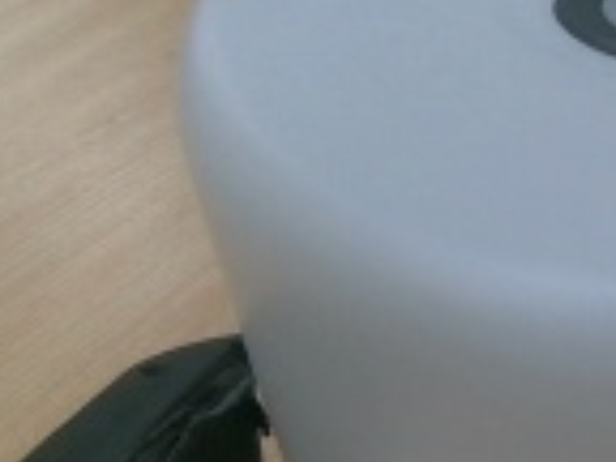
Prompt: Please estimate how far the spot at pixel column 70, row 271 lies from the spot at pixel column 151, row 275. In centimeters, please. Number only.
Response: 2.0

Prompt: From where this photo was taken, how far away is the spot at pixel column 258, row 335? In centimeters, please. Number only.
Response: 7.0

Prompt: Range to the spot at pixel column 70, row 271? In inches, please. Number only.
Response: 9.8

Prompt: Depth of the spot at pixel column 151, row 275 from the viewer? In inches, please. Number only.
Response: 9.5

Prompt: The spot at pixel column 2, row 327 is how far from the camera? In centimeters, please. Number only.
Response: 23.6

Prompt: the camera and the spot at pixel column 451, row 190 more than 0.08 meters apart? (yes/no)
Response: No

